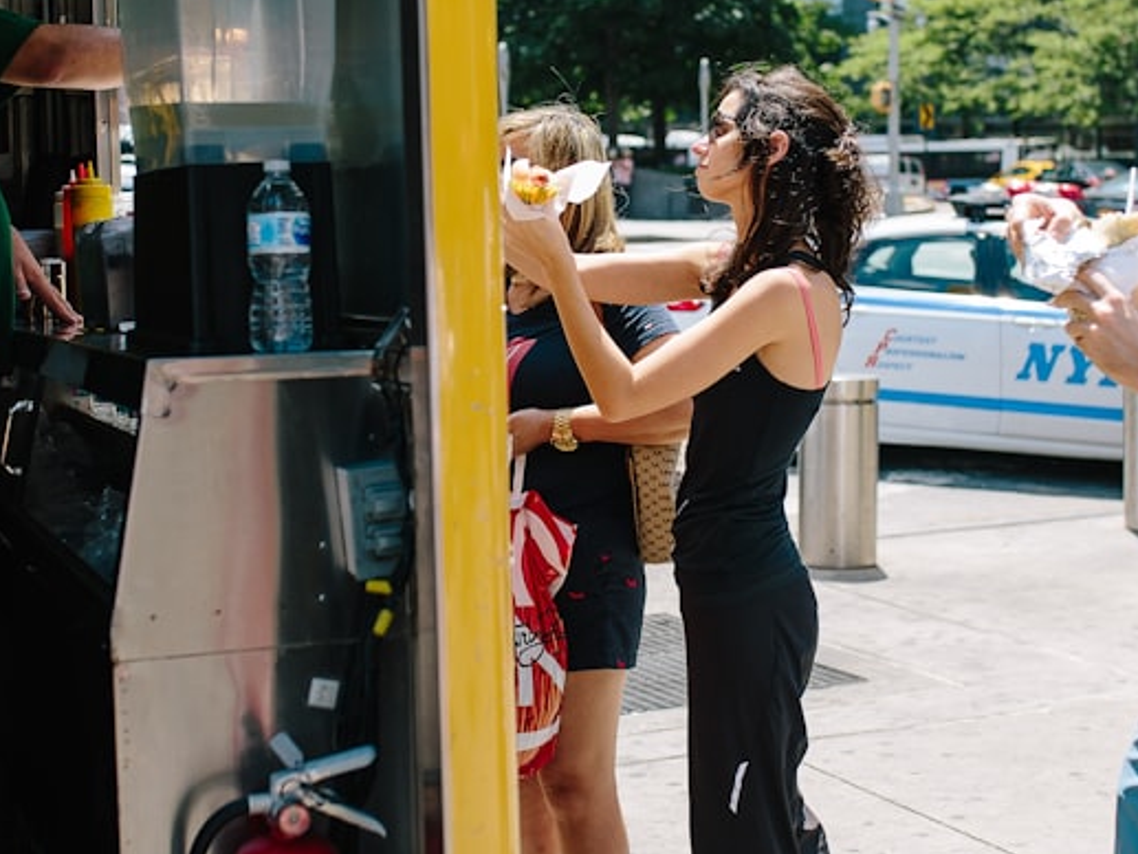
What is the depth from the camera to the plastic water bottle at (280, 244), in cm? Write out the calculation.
Edge pixels: (278, 159), (281, 354)
Physical size across the line of sight: about 28.4 cm
Size in pixels = sqrt((281 - 278)^2 + (354 - 159)^2) = 195 px
Focal length: about 1860 px
Distance = focal length * physical size / size in pixels = 1860 * 28.4 / 195 = 270.9 cm
